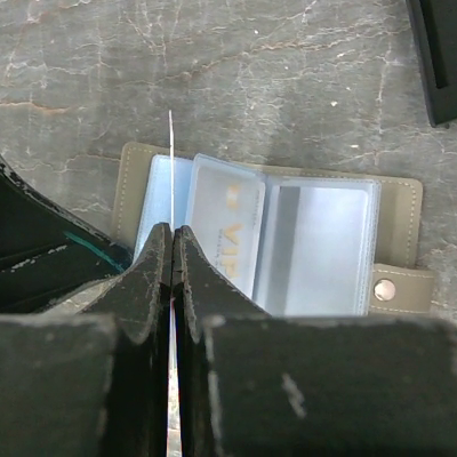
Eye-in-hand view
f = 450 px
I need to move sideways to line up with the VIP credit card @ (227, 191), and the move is 1 in to the right.
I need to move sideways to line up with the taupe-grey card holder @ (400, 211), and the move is 5 in to the right.
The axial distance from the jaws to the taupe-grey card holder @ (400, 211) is 2 in.
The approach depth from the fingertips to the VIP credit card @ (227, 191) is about 2 in.
